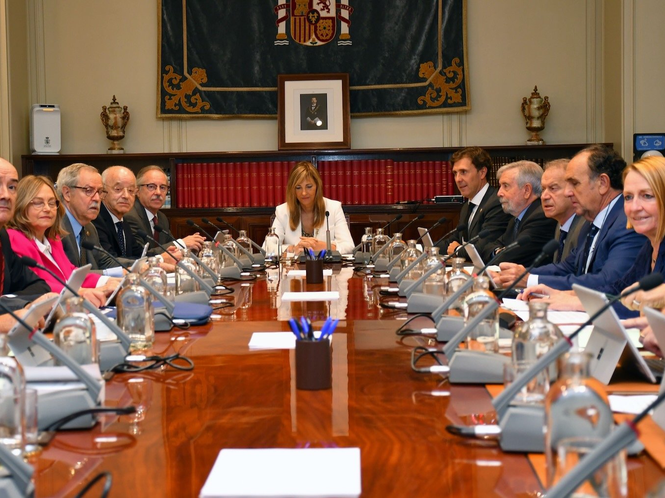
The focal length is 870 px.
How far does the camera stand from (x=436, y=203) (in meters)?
6.95

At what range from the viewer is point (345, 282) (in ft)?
13.1

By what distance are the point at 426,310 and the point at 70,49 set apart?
5.48 metres

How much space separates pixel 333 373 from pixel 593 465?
1041 mm

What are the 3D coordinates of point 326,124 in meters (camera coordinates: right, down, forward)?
(-0.05, -1.03, 7.24)

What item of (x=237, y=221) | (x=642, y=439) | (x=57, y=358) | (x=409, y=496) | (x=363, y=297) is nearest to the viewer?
(x=409, y=496)

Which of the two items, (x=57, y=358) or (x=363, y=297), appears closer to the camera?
(x=57, y=358)

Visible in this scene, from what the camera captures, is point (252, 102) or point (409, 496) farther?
point (252, 102)

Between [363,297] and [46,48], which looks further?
[46,48]

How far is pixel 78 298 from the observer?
193cm

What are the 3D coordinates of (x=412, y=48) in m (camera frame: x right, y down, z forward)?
(0.66, -1.66, 7.28)

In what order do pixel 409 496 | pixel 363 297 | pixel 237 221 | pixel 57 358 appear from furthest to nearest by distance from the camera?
pixel 237 221 > pixel 363 297 > pixel 57 358 > pixel 409 496

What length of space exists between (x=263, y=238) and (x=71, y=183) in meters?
2.55

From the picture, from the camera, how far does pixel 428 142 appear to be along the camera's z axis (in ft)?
24.5

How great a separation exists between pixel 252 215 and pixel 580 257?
3.52m

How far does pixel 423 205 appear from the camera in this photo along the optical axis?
274 inches

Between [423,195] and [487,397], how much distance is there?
5.61m

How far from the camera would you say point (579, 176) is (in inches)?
152

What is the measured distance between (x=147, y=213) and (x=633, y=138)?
3662 millimetres

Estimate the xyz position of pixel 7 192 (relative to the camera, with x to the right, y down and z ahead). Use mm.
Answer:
(-1309, -228, 3459)

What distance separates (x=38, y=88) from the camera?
732cm

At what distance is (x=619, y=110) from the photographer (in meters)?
6.87

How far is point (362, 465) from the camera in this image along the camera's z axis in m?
1.27
